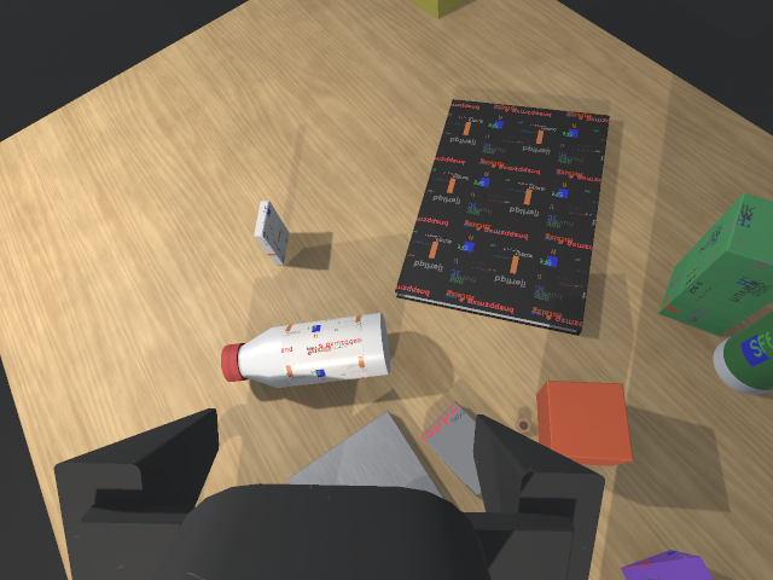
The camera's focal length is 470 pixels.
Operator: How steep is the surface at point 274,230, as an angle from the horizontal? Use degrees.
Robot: 90
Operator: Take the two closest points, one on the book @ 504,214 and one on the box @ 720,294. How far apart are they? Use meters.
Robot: 0.057
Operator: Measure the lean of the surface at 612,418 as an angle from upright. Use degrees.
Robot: 90
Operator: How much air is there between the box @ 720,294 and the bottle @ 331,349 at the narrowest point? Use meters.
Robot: 0.216
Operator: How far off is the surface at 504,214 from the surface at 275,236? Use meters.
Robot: 0.205
